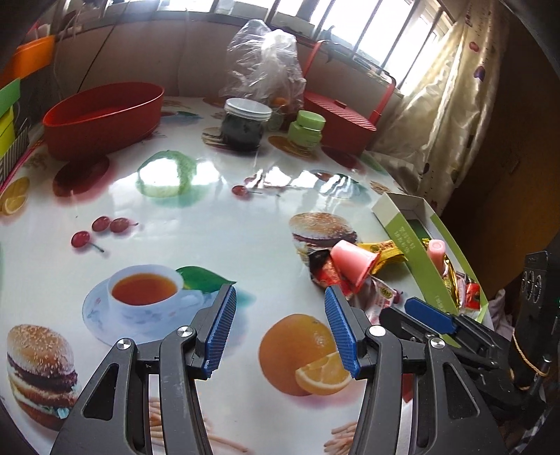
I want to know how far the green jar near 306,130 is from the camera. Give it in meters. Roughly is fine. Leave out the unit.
0.33

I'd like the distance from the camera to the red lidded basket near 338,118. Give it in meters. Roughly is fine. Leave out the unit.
0.38

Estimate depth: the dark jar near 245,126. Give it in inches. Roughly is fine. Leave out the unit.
11

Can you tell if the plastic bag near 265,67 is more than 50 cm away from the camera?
no

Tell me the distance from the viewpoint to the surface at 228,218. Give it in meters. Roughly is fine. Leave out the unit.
0.20

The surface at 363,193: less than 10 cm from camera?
no

